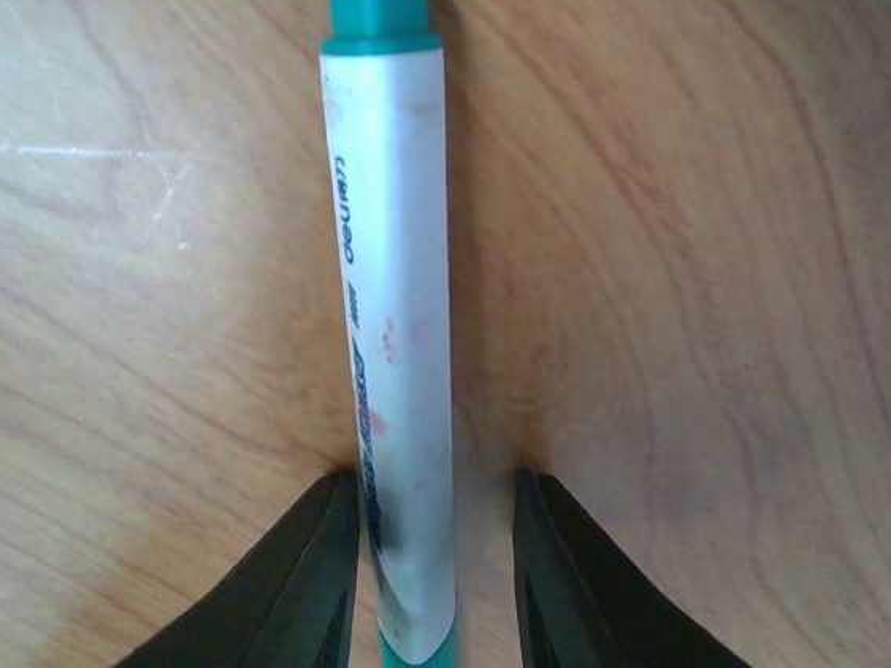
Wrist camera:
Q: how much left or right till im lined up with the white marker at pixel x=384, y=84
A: Left 0.5 cm.
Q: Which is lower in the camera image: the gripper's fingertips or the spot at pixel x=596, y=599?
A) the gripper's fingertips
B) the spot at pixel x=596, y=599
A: B) the spot at pixel x=596, y=599
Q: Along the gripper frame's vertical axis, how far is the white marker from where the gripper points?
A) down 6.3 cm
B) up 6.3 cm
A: B) up 6.3 cm
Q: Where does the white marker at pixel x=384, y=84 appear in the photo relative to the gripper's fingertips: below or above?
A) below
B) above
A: B) above
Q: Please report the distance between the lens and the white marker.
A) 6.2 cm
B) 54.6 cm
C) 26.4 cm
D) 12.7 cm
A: A) 6.2 cm
